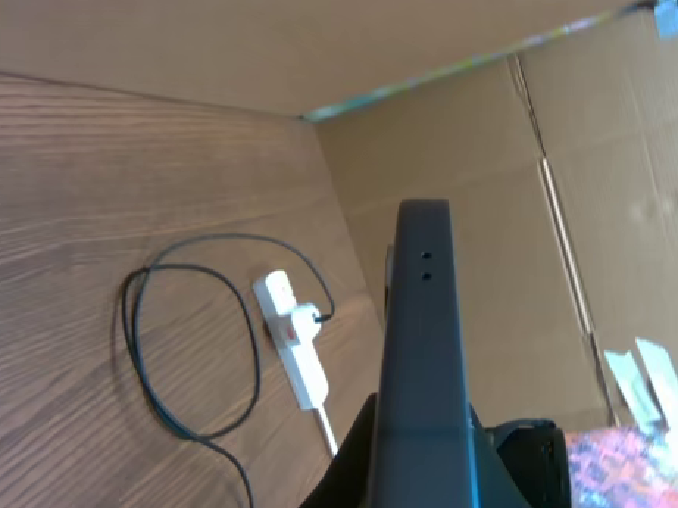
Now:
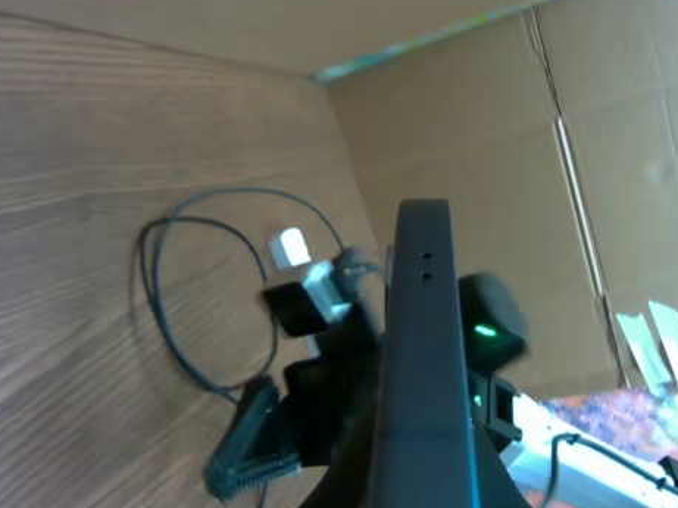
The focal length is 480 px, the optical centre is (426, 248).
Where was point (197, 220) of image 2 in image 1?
[180, 266]
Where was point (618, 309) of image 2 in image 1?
[606, 347]
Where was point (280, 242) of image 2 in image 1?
[264, 285]
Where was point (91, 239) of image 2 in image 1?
[71, 290]
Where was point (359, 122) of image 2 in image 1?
[348, 162]
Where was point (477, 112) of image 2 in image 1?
[463, 152]
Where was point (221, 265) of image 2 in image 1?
[203, 310]
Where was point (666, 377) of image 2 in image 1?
[656, 415]
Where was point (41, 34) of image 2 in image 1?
[30, 90]
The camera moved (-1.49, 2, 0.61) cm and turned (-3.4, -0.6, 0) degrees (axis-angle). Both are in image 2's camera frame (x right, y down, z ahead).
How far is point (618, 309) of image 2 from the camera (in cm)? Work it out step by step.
Match in image 1: (606, 347)
Lens distortion: small
With the camera's turn undone = (606, 347) rotated by (3.4, 0.6, 0) degrees = (610, 318)
Shift in y = 318 - 309 = 9 px, too small to triangulate
Depth ≈ 99.3 cm
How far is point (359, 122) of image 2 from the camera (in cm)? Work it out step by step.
Match in image 1: (348, 162)
Lens distortion: small
With the camera's turn undone = (348, 162) rotated by (3.4, 0.6, 0) degrees = (352, 132)
Shift in y = 132 - 122 = 10 px
Pixels from centre = 132 - 248 = -116 px
Depth = (focal length · move down - pixels from centre · move ahead) / shift = (480 · 2 - (-116) · 0.61) / 10 = (960 - (-70.76)) / 10 = 1030.76 / 10 = 103.1 cm
